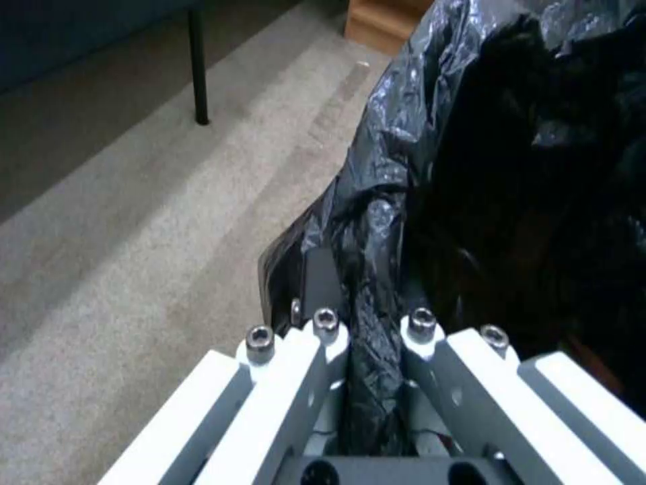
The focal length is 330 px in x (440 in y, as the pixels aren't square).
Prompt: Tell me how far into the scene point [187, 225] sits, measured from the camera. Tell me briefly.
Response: Somewhere near 530 millimetres.

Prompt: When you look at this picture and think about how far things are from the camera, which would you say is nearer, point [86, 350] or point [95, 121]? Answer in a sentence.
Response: Point [86, 350] is closer to the camera.

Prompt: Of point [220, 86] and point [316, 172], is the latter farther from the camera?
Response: No

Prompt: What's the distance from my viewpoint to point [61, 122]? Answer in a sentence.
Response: It's about 612 millimetres away.

